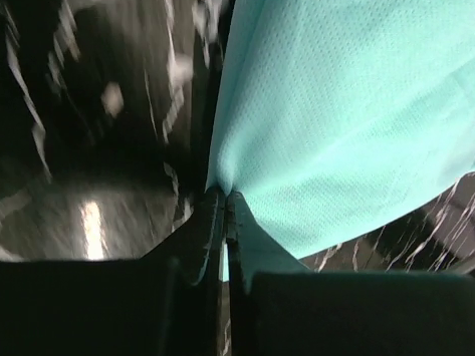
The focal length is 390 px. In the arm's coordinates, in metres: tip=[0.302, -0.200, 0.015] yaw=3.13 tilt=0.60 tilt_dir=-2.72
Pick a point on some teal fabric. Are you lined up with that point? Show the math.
Teal fabric: pixel (389, 45)
Where the gripper would land if lowered vertically: (218, 190)
Offset right in the image: about 0.062 m
Offset up in the image: about 0.053 m
Image right, in the arm's axes = (cos(yaw), sin(yaw)) = (cos(3.13), sin(3.13)) = (-1.000, 0.012)
Image up, in the arm's axes = (-sin(yaw), cos(yaw)) = (-0.012, -1.000)
Move = offset right * image right + offset up * image up = 0.062 * (-1.000, 0.012) + 0.053 * (-0.012, -1.000) = (-0.063, -0.052) m
New position = tip + move = (0.302, -0.200) + (-0.063, -0.052) = (0.239, -0.252) m
Length of the move = sqrt((-0.063)^2 + (-0.052)^2) = 0.082 m
Lined up (within 0.02 m)? 0.082 >= 0.02, so no
